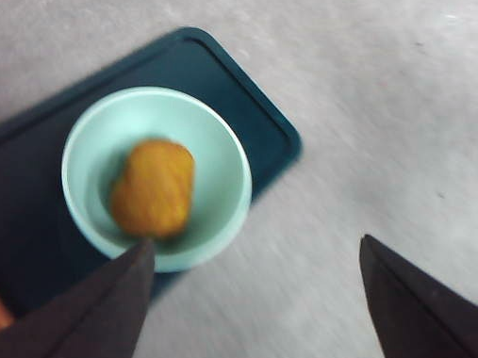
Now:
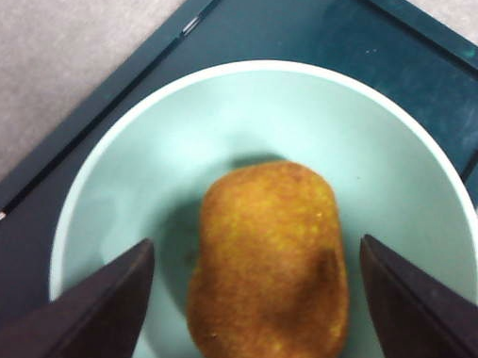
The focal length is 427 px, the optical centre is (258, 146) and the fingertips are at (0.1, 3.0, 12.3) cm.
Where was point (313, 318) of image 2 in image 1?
[175, 207]
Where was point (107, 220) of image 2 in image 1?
[86, 148]
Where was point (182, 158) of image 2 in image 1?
[124, 129]
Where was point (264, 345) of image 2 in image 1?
[151, 212]
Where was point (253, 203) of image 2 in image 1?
[157, 156]
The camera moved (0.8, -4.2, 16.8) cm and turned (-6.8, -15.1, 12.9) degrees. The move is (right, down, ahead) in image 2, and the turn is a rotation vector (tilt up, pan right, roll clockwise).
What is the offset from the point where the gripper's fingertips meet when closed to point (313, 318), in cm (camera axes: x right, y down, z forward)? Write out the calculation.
Same point in image 1: (175, 207)
Lens distortion: small
Corrected for the turn = (175, 207) rotated by (6.8, 15.1, -12.9) degrees = (298, 160)
Shift in y = 160 − 318 = -158 px
Pixels from centre = 160 − 146 = 14 px
Depth = (focal length × move down − pixels from centre × move ahead) ÷ shift = (427 × (-4.2) − 14 × 16.8) ÷ (-158) = (-1793.4 − 235.2) ÷ (-158) = -2028.6 ÷ (-158) = 12.8 cm
Right of the camera = (x − centre x) × depth ÷ focal length = (313 − 258) × 12.8 ÷ 427 = 1.6 cm
Down from the camera = (y − centre y) × depth ÷ focal length = (318 − 146) × 12.8 ÷ 427 = 5.2 cm
Offset = (right, down, depth) − fingertips = (1.6, 5.2, 12.8) − (0.1, 3.0, 12.3) = (1.5, 2.2, 0.5) cm
Between the fingers? no
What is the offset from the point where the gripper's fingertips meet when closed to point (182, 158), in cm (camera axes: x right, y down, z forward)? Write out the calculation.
Same point in image 1: (124, 129)
Lens distortion: small
Corrected for the turn = (124, 129) rotated by (6.8, 15.1, -12.9) degrees = (233, 97)
Shift in y = 97 − 158 = -61 px
Pixels from centre = 97 − 146 = -49 px
Depth = (focal length × move down − pixels from centre × move ahead) ÷ shift = (427 × (-4.2) − (-49) × 16.8) ÷ (-61) = (-1793.4 − (-823.2)) ÷ (-61) = -970.2 ÷ (-61) = 15.9 cm
Right of the camera = (x − centre x) × depth ÷ focal length = (182 − 258) × 15.9 ÷ 427 = -2.8 cm
Down from the camera = (y − centre y) × depth ÷ focal length = (158 − 146) × 15.9 ÷ 427 = 0.4 cm
Offset = (right, down, depth) − fingertips = (-2.8, 0.4, 15.9) − (0.1, 3.0, 12.3) = (-2.9, -2.6, 3.6) cm
Between the fingers? no
